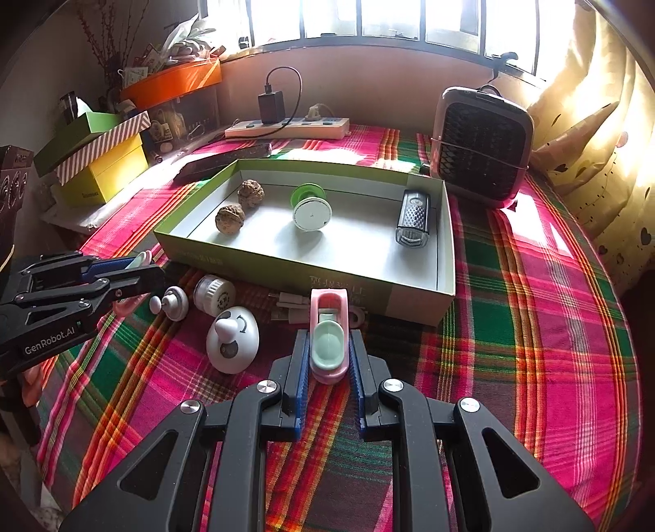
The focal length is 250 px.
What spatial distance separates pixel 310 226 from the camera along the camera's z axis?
0.219 metres

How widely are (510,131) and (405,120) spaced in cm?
36.0

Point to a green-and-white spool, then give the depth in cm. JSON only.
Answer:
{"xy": [311, 209], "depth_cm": 20.6}

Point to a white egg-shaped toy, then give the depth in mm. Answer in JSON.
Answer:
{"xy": [232, 340], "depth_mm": 135}

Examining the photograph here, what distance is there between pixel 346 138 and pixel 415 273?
33.6 cm

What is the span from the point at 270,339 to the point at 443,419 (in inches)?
4.67

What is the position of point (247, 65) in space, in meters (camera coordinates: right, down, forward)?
(-0.204, -0.544, 0.462)

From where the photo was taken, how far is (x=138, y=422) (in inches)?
4.39

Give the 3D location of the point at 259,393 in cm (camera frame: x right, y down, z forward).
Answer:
(-2.2, 3.9, 7.5)

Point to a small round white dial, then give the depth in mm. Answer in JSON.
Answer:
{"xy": [214, 289], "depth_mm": 152}

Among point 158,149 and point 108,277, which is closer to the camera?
point 108,277

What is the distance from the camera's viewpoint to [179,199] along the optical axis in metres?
0.295

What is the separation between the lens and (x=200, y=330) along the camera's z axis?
162 millimetres

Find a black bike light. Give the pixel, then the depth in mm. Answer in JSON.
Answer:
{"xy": [414, 219], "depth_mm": 194}

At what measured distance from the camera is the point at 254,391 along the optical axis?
3.00 inches

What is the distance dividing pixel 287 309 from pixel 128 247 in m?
0.231

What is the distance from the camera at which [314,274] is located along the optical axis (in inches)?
6.00

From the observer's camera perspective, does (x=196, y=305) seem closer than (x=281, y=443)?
No

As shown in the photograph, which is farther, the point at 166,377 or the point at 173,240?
the point at 173,240

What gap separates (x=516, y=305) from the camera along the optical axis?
0.160m

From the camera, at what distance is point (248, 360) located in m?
0.132

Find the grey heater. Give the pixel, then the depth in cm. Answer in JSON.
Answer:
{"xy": [483, 143], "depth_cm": 20.2}
